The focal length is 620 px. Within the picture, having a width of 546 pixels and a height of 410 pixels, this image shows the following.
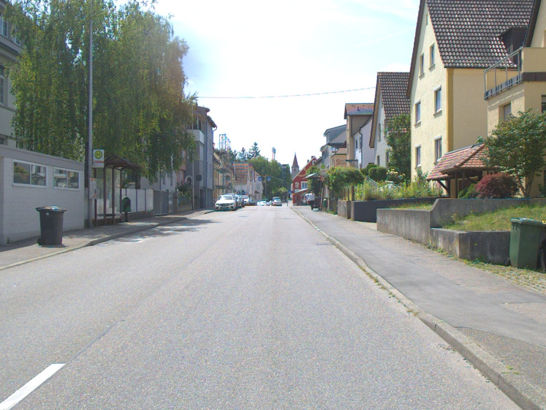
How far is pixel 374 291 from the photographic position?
969 cm

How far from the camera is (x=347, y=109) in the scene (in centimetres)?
7175

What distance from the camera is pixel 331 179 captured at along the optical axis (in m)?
46.4

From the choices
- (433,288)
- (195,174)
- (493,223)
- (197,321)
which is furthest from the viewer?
(195,174)

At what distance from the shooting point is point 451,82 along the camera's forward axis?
113 ft

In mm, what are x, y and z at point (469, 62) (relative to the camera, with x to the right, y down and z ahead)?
(10963, -7568, 34199)

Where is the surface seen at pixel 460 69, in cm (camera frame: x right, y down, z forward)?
(1049, -722, 3423)

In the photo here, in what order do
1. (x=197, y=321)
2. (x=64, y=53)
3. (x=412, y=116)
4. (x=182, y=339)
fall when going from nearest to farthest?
(x=182, y=339), (x=197, y=321), (x=64, y=53), (x=412, y=116)

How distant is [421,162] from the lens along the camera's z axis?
4026 cm

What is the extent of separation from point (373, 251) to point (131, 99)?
1599cm

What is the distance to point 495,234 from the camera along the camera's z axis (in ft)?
46.3

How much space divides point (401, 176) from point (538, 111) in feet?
59.2

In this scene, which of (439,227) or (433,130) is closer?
(439,227)

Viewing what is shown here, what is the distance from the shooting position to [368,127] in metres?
65.4

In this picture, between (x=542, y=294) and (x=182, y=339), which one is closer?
(x=182, y=339)

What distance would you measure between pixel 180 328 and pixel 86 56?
73.1 ft

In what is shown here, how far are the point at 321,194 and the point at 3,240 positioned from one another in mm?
39611

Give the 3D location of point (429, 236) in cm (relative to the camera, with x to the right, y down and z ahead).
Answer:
(408, 79, 1607)

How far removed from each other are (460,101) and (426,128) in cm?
483

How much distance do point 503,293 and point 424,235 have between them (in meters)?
7.97

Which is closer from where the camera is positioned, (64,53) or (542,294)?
(542,294)

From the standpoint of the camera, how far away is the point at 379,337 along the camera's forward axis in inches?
262

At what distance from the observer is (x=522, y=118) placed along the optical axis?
20.2m
